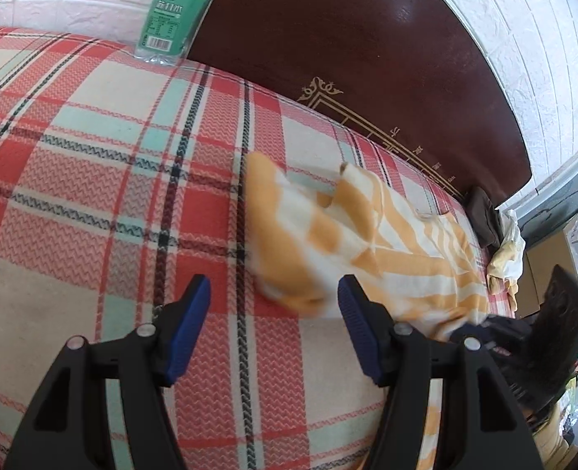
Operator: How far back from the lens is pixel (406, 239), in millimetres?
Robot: around 255mm
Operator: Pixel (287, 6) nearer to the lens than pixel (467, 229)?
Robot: yes
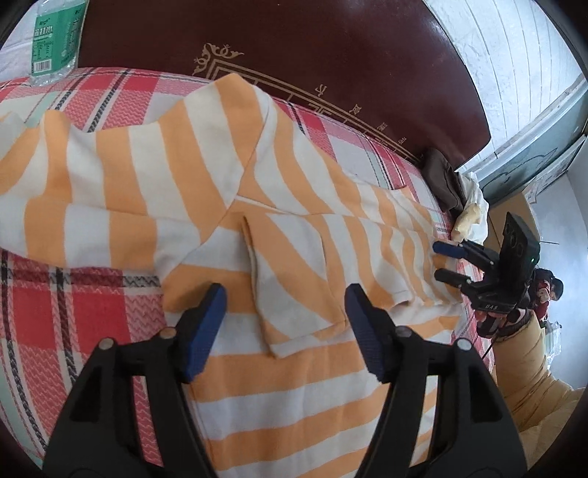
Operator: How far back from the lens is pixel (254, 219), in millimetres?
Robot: around 140mm
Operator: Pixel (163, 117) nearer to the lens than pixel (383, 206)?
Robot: yes
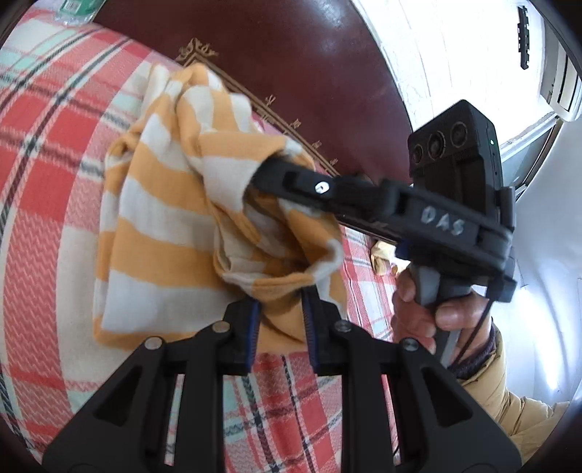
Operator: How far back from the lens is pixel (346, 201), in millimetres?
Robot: around 87mm
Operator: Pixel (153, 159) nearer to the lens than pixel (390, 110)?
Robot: yes
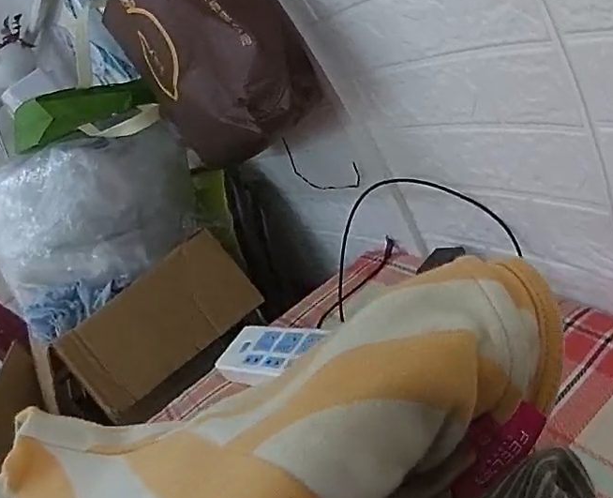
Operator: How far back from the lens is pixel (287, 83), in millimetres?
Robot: around 624mm
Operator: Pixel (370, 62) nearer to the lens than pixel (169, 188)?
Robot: yes
